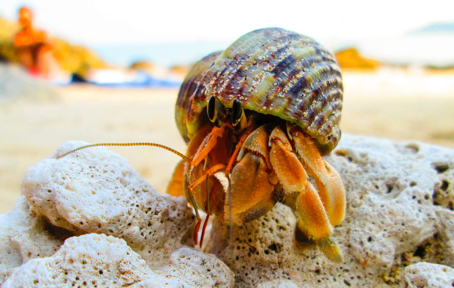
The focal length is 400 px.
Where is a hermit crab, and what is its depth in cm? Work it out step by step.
Position in the image: (263, 134)
Edges: (249, 32), (331, 259)
Size in pixels = √((331 − 249)² + (259 − 32)²) = 241 px
Physical size ≈ 4.6 cm
Depth = focal length × physical size / size in pixels = 400 × 4.6 / 241 = 7.6 cm
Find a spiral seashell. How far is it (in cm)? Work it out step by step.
Position in the image: (269, 83)
Edges: (185, 79), (342, 89)
Size in pixels = √((342 − 185)² + (89 − 79)²) = 157 px
Physical size ≈ 3.0 cm
Depth = focal length × physical size / size in pixels = 400 × 3.0 / 157 = 7.6 cm
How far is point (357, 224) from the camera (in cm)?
8.5
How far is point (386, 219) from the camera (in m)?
0.082
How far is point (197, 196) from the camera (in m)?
0.076
